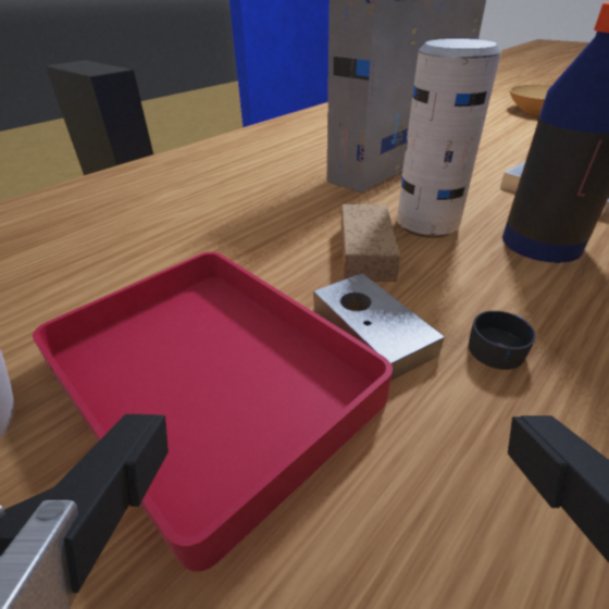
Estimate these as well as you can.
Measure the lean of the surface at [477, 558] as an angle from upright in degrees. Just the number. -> 90
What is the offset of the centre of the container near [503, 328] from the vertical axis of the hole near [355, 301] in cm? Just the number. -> 8.4
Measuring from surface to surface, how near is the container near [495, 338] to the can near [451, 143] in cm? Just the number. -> 11.1
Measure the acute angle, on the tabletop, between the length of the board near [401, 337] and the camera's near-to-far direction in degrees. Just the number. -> 30
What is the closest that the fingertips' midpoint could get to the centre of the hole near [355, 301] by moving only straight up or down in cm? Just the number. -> 13.1
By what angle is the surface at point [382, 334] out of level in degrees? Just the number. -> 0
